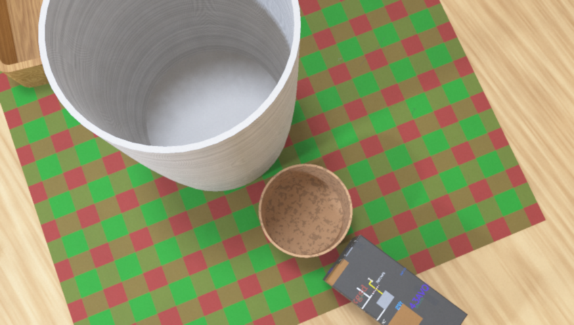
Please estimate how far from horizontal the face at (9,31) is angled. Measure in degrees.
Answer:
89°
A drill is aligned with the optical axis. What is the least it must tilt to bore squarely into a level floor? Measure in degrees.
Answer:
10°
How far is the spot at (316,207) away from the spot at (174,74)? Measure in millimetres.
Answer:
150 millimeters
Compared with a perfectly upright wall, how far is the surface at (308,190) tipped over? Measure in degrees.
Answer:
90°
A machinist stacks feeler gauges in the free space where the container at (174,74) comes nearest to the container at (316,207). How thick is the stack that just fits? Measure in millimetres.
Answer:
10 millimeters
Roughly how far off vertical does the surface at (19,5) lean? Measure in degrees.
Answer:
90°
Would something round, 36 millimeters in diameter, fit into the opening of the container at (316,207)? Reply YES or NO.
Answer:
YES
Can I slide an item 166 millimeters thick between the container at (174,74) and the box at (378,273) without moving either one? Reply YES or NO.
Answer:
NO
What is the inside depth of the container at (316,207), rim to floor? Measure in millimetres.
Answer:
42 millimeters
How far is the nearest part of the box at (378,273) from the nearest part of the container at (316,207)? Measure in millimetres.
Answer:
7 millimeters
